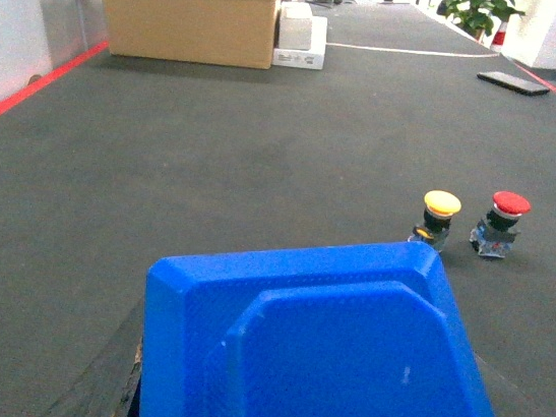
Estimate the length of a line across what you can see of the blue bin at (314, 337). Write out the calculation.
Real size ≈ 5.1 cm
Edges: (144, 337), (466, 337)
Size in the image = 466 − 144 = 322 px
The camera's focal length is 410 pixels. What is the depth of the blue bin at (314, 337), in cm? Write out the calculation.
Depth = focal length × real size / size in the image = 410 × 5.1 / 322 = 6.5 cm
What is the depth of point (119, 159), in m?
0.682
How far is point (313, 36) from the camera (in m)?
1.282
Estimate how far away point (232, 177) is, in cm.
64.9
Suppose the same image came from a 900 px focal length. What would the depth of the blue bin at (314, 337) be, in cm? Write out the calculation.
Depth = focal length × real size / size in the image = 900 × 5.1 / 322 = 14.3 cm
